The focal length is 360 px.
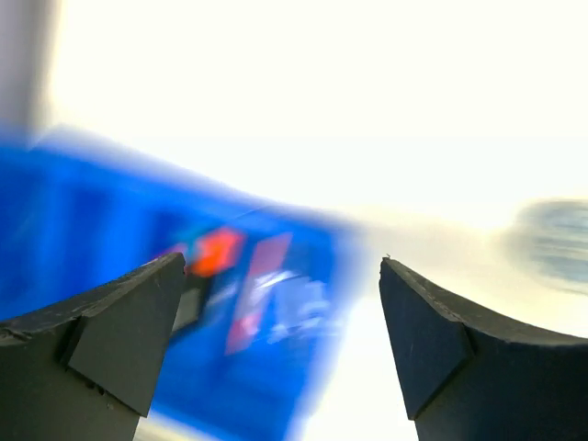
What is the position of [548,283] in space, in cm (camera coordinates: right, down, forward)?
(22.8, 5.4, 32.1)

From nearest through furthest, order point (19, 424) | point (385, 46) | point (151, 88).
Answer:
point (19, 424) < point (385, 46) < point (151, 88)

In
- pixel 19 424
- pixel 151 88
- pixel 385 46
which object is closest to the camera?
pixel 19 424

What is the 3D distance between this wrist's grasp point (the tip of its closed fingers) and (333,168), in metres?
0.205

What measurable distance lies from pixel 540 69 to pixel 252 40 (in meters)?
0.251

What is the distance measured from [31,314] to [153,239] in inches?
11.91

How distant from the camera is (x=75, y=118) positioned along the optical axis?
37.3 cm

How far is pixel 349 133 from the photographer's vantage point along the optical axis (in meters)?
0.331

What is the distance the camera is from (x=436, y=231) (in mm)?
331

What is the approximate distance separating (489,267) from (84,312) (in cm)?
33.4

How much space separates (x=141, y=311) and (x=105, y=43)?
0.352 metres

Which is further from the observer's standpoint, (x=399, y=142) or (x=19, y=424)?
(x=399, y=142)

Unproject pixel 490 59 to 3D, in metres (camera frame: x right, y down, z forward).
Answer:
(0.167, -0.140, 0.303)

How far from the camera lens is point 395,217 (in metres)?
0.335

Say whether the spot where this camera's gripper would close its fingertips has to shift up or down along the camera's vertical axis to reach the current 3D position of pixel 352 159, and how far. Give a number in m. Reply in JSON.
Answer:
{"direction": "up", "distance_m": 0.076}

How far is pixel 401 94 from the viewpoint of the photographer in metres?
0.319

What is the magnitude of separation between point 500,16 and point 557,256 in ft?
0.695

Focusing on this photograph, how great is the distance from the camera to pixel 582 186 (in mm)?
305

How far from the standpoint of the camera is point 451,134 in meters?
0.317

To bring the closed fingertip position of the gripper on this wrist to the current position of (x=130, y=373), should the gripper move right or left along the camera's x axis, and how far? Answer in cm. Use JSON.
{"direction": "left", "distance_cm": 4.1}

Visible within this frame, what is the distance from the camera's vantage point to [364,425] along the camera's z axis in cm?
37.1

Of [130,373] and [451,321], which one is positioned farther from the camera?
[130,373]

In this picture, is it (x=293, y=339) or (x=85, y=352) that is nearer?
(x=85, y=352)

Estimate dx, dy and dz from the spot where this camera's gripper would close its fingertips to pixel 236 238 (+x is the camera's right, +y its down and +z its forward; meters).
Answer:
(-0.051, -0.002, 0.210)

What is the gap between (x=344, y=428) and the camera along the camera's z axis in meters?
0.375

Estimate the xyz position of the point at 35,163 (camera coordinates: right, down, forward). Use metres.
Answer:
(-0.215, -0.050, 0.297)

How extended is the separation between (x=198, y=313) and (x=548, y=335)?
1.127 ft
